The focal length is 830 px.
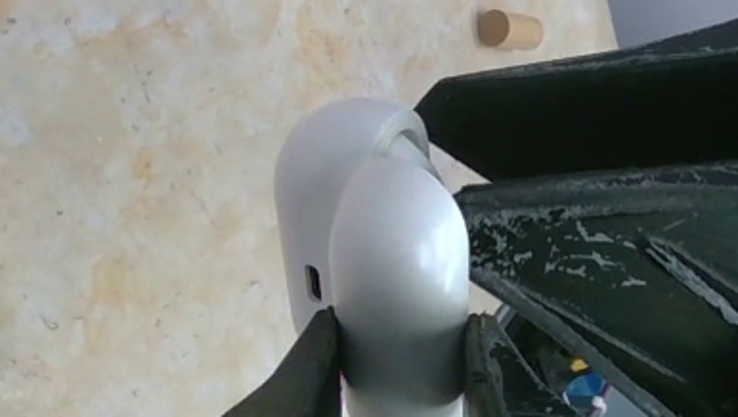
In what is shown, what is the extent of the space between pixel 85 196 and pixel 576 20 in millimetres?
478

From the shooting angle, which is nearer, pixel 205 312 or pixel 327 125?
pixel 327 125

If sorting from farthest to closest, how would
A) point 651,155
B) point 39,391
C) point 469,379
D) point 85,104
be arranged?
1. point 85,104
2. point 39,391
3. point 651,155
4. point 469,379

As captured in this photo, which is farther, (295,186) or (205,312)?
(205,312)

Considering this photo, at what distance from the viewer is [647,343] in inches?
5.95

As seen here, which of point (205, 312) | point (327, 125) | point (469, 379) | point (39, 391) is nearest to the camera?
point (469, 379)

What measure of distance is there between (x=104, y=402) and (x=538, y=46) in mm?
423

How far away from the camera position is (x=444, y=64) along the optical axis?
516mm

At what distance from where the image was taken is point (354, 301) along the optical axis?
0.132 metres

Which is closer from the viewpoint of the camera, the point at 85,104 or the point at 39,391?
the point at 39,391

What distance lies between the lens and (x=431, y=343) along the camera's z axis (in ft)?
0.439

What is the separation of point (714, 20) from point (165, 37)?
1.843 ft

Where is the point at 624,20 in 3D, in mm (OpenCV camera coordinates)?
(244, -179, 779)

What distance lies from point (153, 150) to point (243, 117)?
0.054 metres

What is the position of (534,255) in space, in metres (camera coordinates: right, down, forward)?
(0.028, 0.008, 0.139)

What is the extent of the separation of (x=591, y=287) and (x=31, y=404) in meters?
0.224

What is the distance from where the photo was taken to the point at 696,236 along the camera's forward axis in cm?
13.6

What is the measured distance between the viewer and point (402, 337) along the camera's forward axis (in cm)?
13.2

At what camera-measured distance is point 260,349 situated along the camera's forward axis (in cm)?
38.1

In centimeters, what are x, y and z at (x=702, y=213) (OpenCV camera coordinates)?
(5.5, 0.1, 13.3)

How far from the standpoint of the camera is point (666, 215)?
13.4 cm

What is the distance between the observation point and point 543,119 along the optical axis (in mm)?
162

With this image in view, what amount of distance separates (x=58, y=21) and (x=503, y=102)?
0.212 metres
